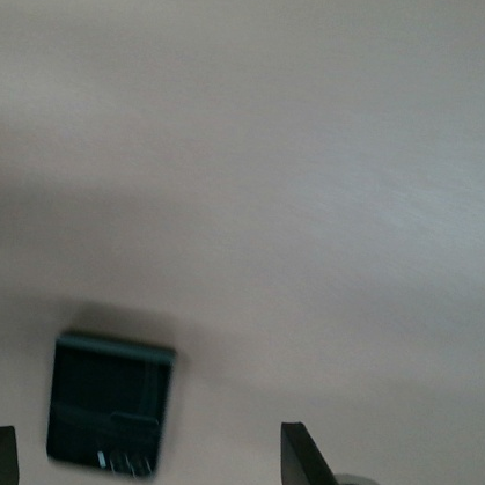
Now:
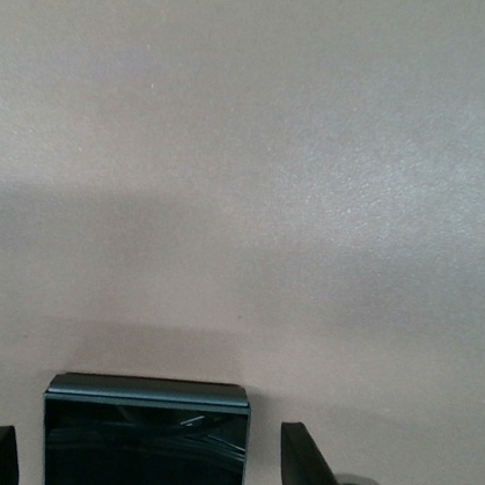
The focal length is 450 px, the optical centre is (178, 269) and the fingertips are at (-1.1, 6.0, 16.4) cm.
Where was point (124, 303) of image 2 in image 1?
[125, 284]
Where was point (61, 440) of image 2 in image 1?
[65, 371]
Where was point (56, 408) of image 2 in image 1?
[64, 351]
